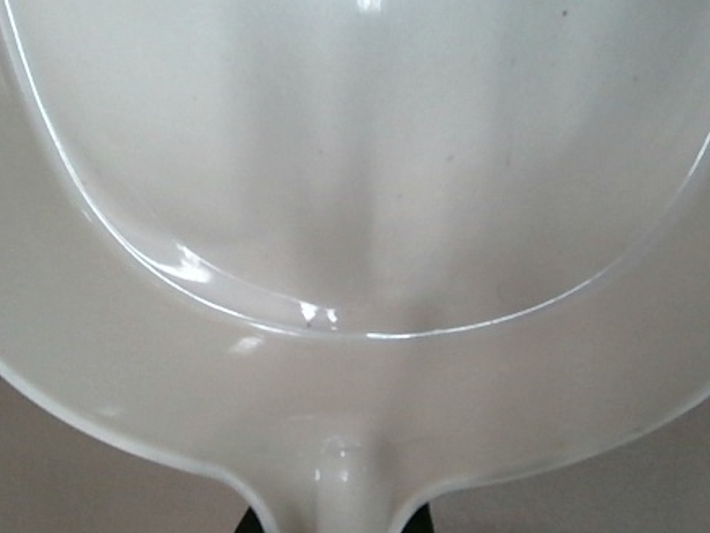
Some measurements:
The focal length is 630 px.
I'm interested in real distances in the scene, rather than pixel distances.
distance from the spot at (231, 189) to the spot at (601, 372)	11.9 cm
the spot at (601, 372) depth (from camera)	16.1 cm
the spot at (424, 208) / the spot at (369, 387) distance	5.5 cm
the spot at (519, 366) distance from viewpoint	17.6 cm
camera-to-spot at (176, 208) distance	19.7 cm
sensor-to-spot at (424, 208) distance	18.9 cm
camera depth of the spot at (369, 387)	17.9 cm
